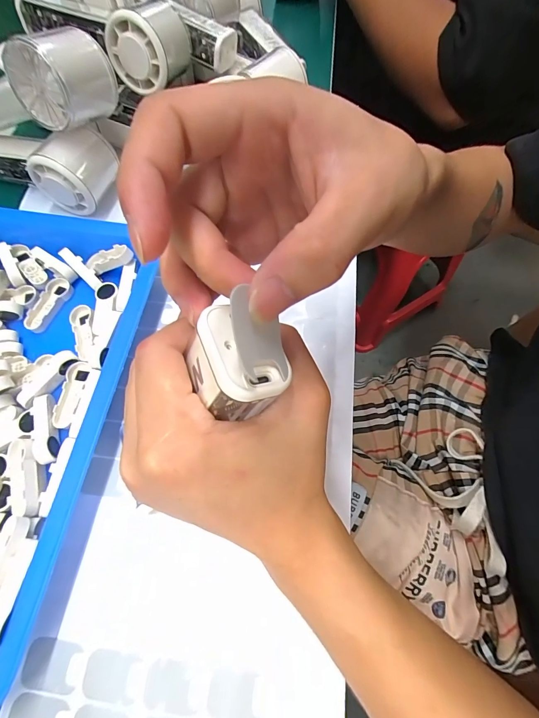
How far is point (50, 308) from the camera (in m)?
0.274
